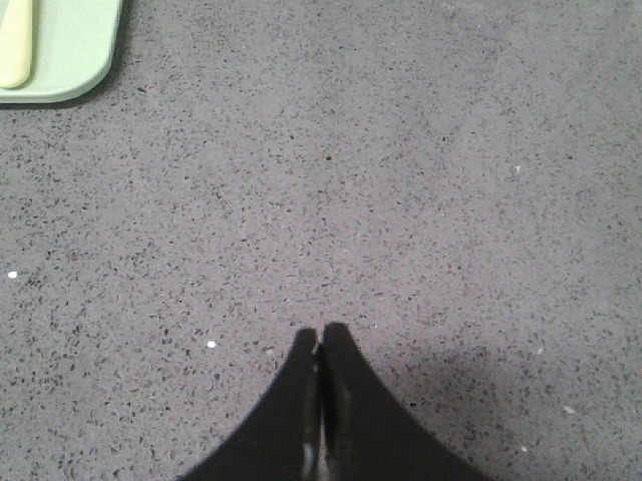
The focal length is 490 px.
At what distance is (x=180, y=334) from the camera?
0.235m

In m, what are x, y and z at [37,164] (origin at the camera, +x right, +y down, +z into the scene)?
(-0.156, -0.036, 0.277)

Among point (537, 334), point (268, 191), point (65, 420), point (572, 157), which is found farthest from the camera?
point (572, 157)

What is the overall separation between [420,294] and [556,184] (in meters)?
0.112

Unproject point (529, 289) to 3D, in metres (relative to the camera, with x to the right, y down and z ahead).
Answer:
(0.109, 0.031, 0.257)

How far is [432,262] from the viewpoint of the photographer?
0.859ft

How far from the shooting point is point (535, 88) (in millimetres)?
328

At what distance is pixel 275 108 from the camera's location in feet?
1.005

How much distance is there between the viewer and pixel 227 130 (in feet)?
0.971

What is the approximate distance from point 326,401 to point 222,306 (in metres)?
0.160

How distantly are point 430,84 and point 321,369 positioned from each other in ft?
0.891

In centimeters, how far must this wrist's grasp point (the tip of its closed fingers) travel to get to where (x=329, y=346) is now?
1.8

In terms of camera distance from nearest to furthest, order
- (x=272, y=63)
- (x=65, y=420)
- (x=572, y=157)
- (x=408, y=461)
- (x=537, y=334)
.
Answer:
(x=408, y=461) → (x=65, y=420) → (x=537, y=334) → (x=572, y=157) → (x=272, y=63)

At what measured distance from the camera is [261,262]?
10.06 inches

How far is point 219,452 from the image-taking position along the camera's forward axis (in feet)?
0.223

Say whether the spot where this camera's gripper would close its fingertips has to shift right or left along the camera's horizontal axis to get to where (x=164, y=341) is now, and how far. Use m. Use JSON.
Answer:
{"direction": "left", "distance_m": 0.075}

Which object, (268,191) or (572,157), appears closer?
(268,191)

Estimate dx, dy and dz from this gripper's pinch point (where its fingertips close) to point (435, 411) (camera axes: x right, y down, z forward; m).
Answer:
(0.050, 0.051, 0.109)

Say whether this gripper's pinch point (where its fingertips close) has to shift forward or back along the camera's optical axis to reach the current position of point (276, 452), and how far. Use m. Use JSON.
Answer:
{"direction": "back", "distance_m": 0.050}

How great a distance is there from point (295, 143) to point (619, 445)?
222 mm

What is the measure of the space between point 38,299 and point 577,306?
267 millimetres

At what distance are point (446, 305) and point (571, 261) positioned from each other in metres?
0.076

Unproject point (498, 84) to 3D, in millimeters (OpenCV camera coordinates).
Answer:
(119, -95, 328)

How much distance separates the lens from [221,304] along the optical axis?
24.3cm

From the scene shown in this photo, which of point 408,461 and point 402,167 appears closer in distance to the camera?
point 408,461

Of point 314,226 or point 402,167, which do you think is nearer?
point 314,226

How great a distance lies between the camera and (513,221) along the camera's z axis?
0.277 m
